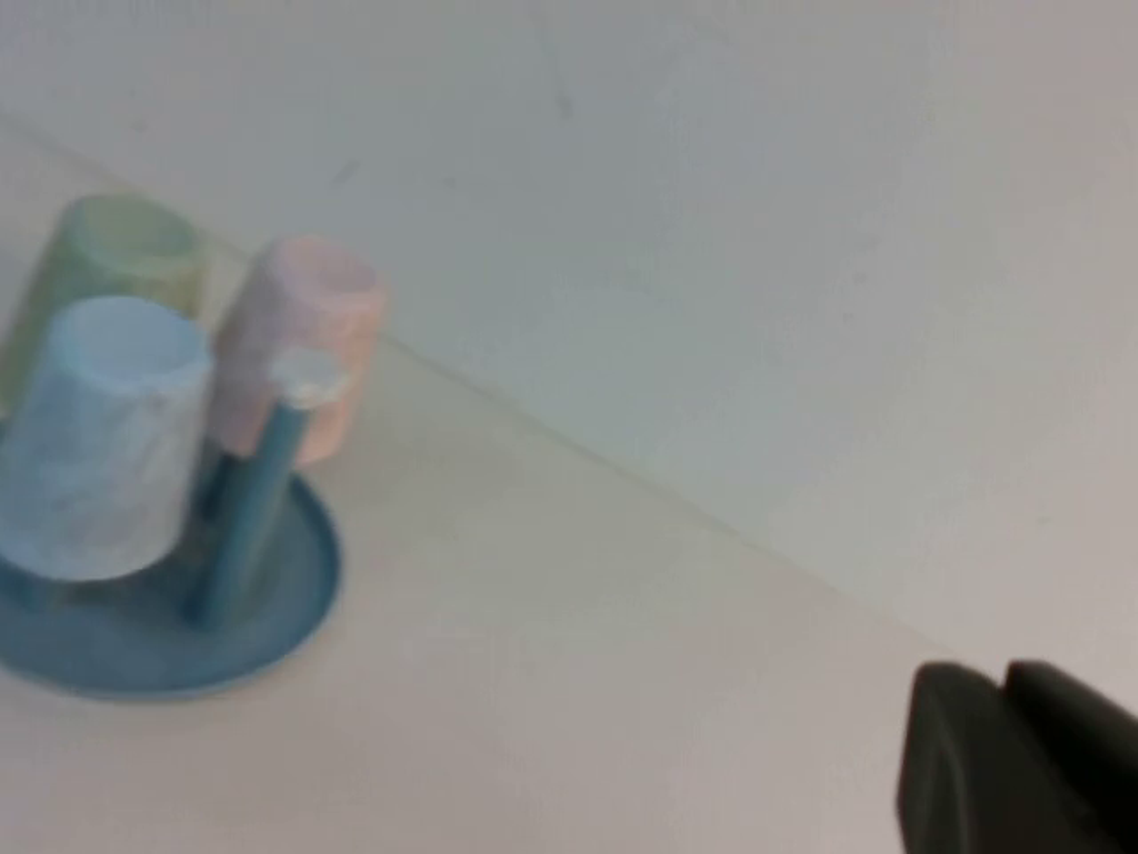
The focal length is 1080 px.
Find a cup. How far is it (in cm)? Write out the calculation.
Location: (100, 443)
Edge pixels: (74, 580), (127, 298)
Apparent span = sqrt((127 - 74)^2 + (580 - 298)^2) = 287 px
Real span: about 10.8 cm
Depth = focal length * real span / apparent span = 1080 * 10.8 / 287 = 40.6 cm
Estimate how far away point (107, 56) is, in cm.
70.9
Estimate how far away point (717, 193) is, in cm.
63.8
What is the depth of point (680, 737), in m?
0.552
